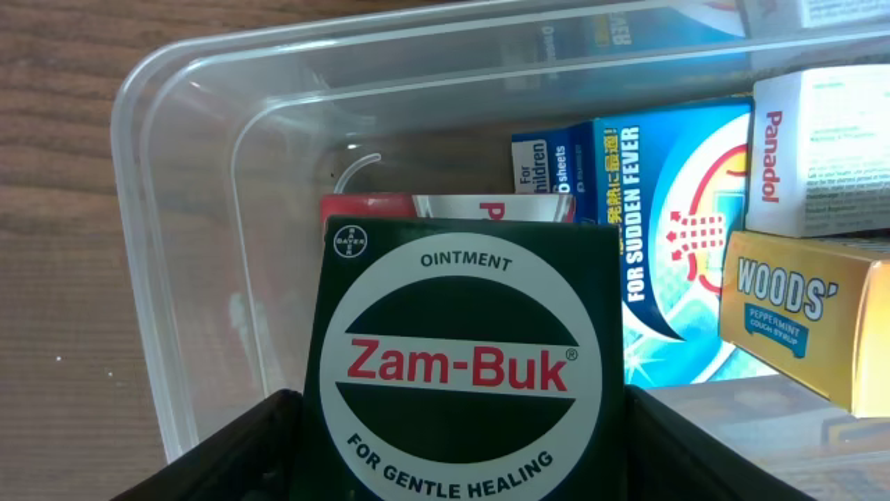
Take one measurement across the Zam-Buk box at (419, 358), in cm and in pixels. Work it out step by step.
Real span: about 5.9 cm
Edge pixels: (310, 358), (620, 358)
Span in the image = 620 - 310 = 310 px
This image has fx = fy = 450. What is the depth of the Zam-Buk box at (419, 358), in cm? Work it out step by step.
Depth = focal length * real span / span in the image = 450 * 5.9 / 310 = 8.6 cm
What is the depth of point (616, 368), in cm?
8.3
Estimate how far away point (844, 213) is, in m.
0.140
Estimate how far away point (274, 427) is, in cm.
8.1
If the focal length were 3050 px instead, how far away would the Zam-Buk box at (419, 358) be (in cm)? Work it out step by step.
Depth = focal length * real span / span in the image = 3050 * 5.9 / 310 = 58.0 cm
